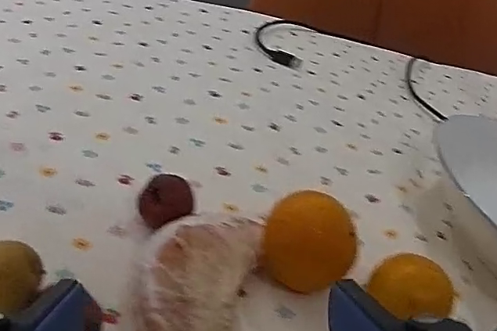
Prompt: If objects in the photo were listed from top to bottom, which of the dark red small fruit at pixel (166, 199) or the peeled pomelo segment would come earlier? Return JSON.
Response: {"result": "the dark red small fruit"}

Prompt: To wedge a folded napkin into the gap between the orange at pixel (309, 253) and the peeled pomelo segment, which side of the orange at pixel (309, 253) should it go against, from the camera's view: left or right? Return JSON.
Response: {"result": "left"}

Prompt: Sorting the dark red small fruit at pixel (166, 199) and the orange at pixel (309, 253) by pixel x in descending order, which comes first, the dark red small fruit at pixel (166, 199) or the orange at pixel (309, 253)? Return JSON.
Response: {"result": "the orange"}

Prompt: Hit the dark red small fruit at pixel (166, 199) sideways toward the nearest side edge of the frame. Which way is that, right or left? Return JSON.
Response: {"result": "left"}

